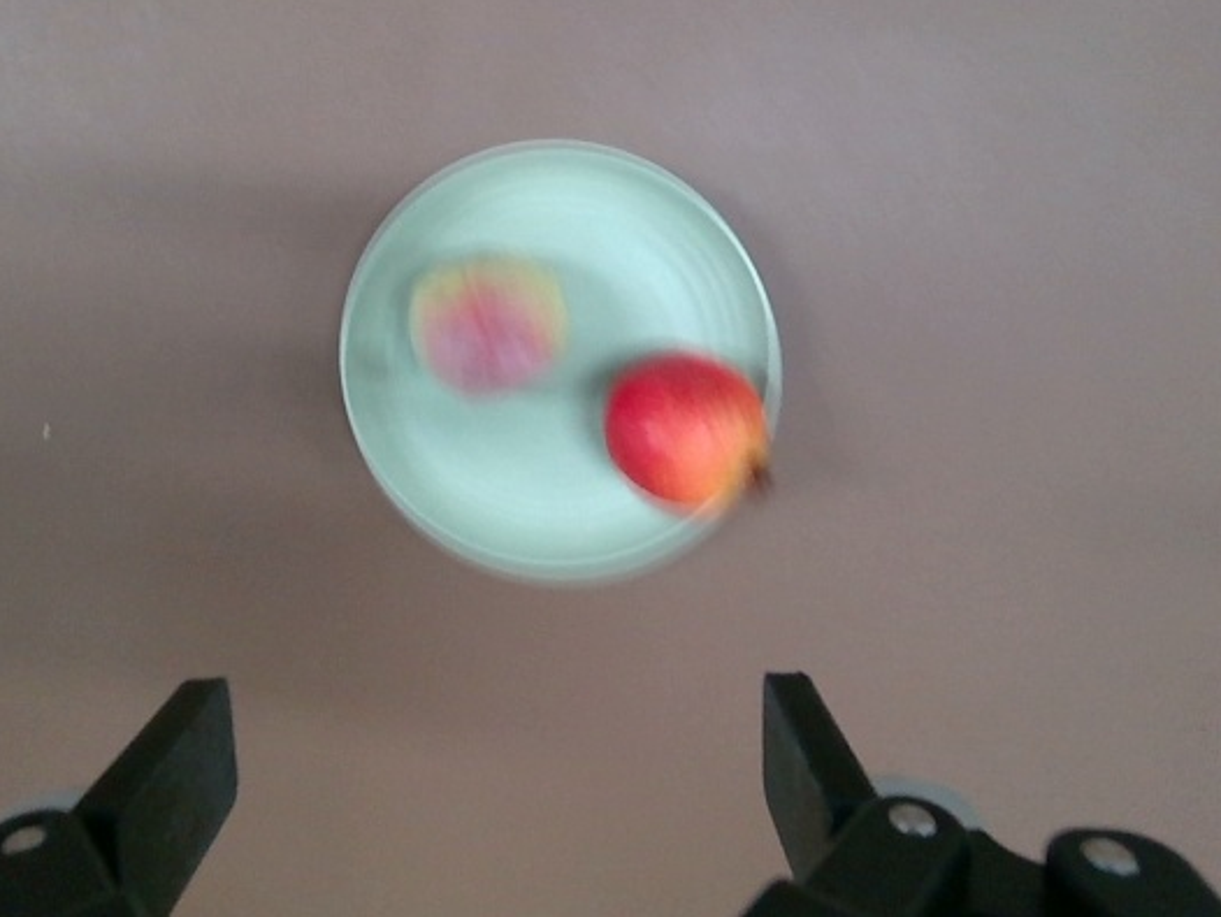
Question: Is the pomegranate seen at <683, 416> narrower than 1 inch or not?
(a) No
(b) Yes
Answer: a

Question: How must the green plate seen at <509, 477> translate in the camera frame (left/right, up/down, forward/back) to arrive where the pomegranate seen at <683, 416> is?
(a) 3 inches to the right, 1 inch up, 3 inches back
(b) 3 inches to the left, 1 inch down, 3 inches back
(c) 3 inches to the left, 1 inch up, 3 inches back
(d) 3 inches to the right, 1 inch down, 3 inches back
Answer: a

